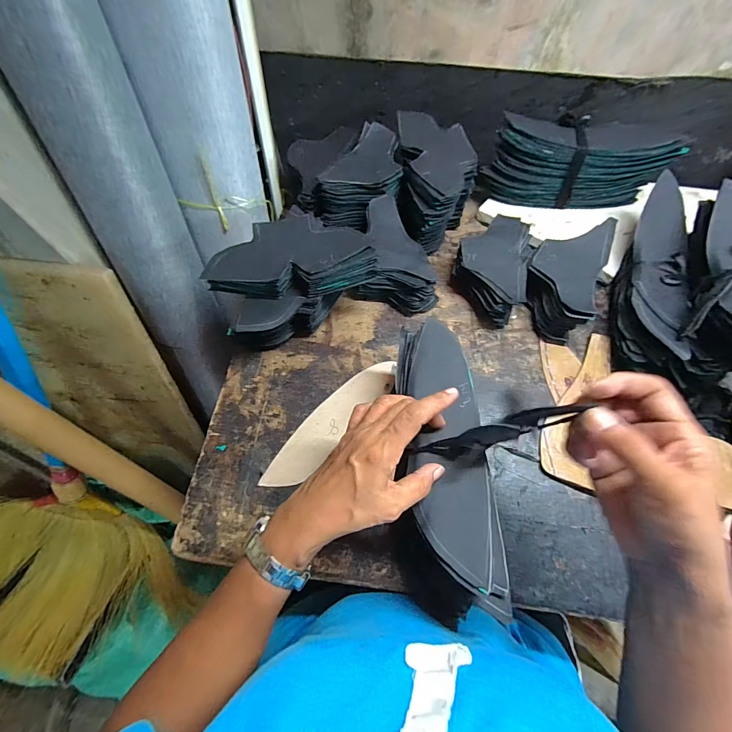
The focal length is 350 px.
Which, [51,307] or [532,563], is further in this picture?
[51,307]

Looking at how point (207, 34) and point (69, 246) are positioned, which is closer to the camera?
point (207, 34)

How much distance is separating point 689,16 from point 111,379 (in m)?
0.960

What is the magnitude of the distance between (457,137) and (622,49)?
238 mm

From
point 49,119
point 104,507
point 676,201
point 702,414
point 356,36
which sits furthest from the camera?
point 104,507

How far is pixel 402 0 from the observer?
0.462 m

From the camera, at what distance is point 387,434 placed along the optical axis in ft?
0.861

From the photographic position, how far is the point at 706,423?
40.7cm

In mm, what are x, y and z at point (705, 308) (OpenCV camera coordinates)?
(368, -62, 377)

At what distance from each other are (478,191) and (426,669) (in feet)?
2.115

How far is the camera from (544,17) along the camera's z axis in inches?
17.98

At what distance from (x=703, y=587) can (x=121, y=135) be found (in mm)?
613

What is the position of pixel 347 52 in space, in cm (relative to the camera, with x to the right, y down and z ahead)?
(-2.8, -47.0, 52.2)

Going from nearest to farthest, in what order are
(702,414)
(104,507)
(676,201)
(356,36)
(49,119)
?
1. (49,119)
2. (702,414)
3. (676,201)
4. (356,36)
5. (104,507)

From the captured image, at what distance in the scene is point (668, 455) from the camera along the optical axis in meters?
0.220

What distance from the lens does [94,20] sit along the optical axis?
0.324 meters

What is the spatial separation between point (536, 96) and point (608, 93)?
3.76 inches

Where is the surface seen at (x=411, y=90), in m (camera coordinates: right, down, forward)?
(0.071, -0.432, 0.547)

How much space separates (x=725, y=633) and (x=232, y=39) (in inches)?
25.26

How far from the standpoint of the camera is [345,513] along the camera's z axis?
25.9 cm

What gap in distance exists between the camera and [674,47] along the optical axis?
46.4 cm

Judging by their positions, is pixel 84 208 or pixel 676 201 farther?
pixel 676 201

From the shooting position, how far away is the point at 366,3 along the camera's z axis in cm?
47.0
